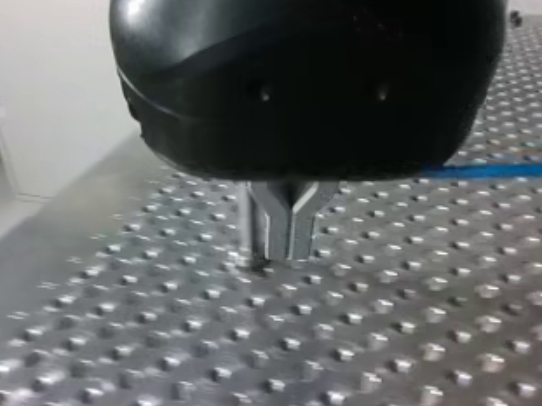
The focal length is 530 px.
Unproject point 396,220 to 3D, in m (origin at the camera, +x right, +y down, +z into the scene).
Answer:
(0.064, 0.009, 0.272)

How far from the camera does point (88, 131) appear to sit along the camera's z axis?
4.760 ft

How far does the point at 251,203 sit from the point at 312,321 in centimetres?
5.8

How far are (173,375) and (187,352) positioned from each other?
1.2 centimetres

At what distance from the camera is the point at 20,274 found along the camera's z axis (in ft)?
0.79

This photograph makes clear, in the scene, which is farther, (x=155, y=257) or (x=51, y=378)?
(x=155, y=257)

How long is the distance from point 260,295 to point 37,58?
4.482ft

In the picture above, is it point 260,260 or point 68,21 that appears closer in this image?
point 260,260

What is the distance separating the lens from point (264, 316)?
0.21 m

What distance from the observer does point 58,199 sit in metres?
0.30

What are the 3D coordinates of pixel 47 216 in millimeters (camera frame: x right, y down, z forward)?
(-122, 8, 286)

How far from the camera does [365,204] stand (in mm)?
287

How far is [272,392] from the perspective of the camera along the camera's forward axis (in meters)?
0.18

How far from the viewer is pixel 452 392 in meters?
0.18

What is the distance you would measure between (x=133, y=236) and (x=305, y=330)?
108mm

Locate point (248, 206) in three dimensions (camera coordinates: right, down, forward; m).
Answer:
(-0.010, 0.002, 0.233)

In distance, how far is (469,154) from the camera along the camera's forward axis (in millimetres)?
332

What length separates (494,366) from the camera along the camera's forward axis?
189 millimetres

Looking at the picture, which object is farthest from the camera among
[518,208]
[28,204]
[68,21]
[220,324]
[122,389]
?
[28,204]

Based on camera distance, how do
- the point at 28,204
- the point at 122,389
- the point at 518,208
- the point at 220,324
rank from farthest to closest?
the point at 28,204 > the point at 518,208 > the point at 220,324 > the point at 122,389

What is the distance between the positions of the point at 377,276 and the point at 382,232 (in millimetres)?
32

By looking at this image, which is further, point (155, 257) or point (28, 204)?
point (28, 204)

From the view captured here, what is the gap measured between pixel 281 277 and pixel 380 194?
0.299 feet
